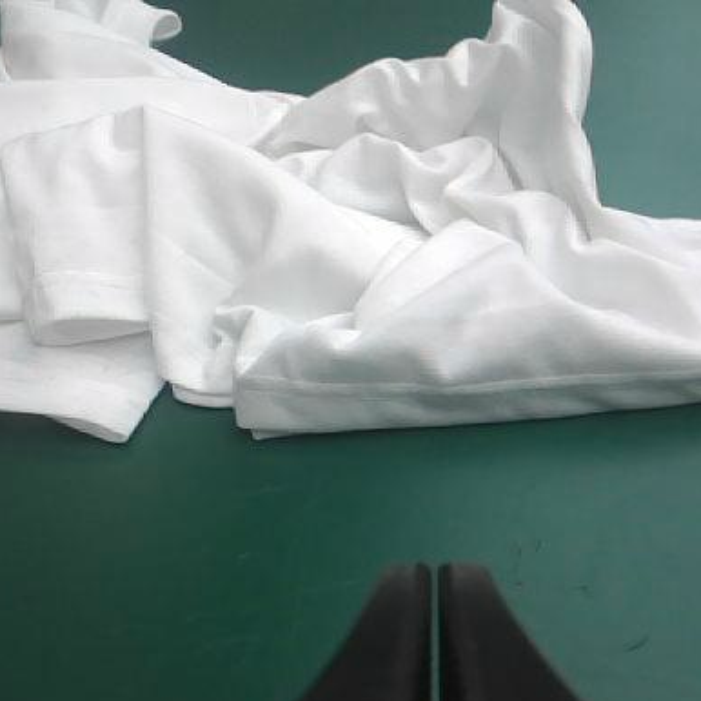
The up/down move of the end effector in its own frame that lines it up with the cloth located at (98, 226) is 7 mm up.
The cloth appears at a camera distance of 370 mm.
